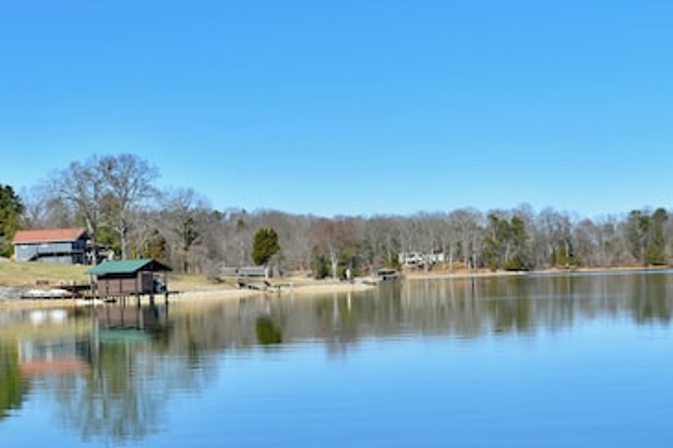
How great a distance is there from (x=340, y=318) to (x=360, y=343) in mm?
17444

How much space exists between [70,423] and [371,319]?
30534mm

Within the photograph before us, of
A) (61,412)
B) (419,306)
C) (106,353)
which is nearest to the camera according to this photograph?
(61,412)

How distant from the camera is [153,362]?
30.8m

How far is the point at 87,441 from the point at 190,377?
9.21 meters

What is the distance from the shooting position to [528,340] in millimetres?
33948

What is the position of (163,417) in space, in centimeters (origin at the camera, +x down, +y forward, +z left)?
(377, 1966, 337)

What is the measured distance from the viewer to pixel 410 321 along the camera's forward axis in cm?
4662

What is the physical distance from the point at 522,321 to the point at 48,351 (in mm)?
19438

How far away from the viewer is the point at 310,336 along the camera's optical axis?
3888cm

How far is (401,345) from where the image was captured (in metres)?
33.7

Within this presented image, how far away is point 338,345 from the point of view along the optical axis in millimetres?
34174

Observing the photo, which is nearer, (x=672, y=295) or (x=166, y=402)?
(x=166, y=402)

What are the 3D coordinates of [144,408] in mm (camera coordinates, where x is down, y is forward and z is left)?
(3826, 20965, 3978)

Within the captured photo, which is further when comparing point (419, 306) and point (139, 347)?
point (419, 306)

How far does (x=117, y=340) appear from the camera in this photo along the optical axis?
4098 centimetres

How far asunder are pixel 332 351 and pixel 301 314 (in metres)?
25.6

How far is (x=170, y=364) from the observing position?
1180 inches

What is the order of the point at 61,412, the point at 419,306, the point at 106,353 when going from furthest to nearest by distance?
the point at 419,306 > the point at 106,353 > the point at 61,412

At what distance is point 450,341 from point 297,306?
35.5 meters

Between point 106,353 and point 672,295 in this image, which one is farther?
point 672,295

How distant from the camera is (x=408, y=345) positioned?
33.5 metres

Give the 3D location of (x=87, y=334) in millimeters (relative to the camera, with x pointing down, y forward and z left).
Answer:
(4957, 45388, 11144)
